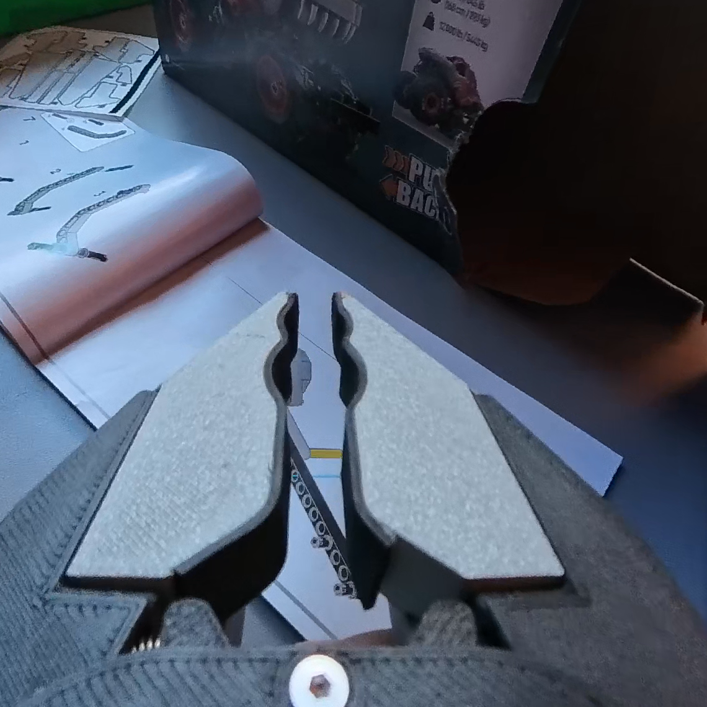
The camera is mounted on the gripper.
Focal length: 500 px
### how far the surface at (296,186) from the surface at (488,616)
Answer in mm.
That's roughly 257 mm.

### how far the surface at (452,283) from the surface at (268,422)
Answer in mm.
That's roughly 181 mm.

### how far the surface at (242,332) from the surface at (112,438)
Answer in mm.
That's roughly 39 mm.

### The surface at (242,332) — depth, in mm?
About 112 mm from the camera.

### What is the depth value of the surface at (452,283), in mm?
Close to 251 mm.

